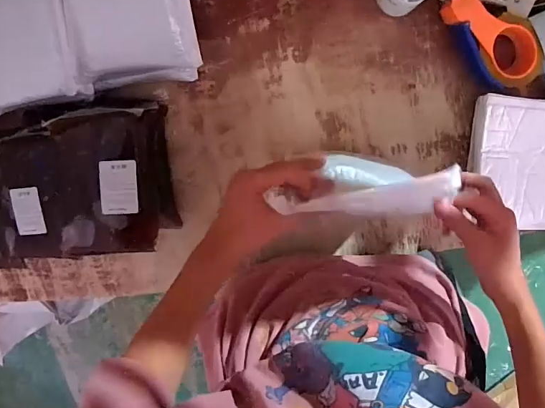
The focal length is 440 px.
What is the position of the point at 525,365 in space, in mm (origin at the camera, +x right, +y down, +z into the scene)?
(247, 169, 370)

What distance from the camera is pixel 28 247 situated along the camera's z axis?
23.07 inches

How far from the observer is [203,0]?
1.950ft

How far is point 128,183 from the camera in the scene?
0.542 metres

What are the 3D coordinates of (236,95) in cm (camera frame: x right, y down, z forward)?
(-5.4, -15.6, 62.6)

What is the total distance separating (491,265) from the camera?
40.1 centimetres

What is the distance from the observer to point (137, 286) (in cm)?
71.5

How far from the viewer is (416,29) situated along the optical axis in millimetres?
589

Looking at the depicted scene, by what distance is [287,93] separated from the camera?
2.034ft

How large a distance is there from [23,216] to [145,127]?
0.231m

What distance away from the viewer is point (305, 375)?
1.142ft

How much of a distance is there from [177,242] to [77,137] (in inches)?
9.41

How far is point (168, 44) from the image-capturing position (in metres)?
0.540

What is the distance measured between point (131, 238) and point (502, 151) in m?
0.525

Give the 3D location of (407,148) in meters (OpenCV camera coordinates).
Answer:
(0.199, -0.081, 0.630)
